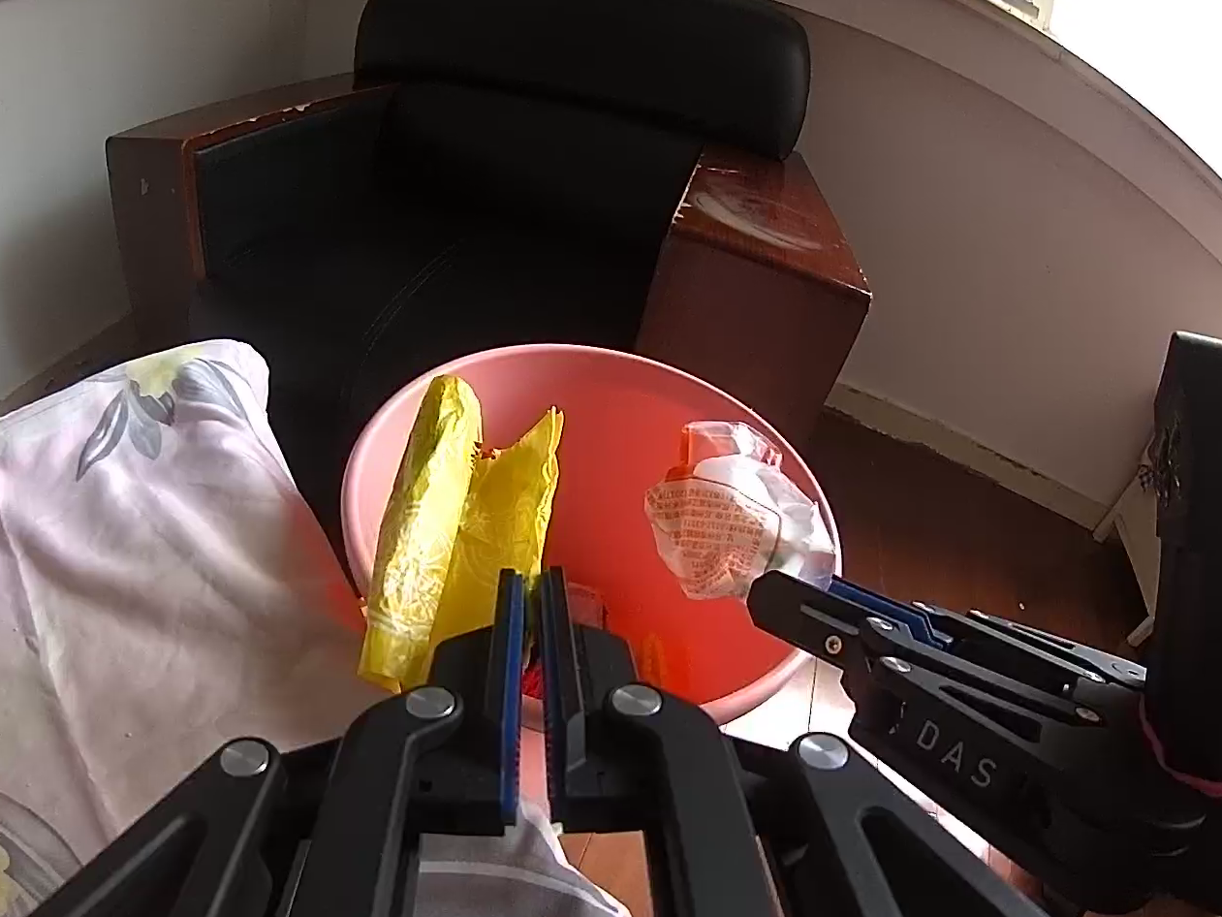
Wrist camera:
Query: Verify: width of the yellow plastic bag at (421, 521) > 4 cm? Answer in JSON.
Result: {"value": false}
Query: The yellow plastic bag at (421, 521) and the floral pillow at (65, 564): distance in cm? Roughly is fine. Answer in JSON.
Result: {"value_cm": 21}
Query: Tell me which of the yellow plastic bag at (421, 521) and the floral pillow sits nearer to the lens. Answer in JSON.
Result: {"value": "yellow plastic bag"}
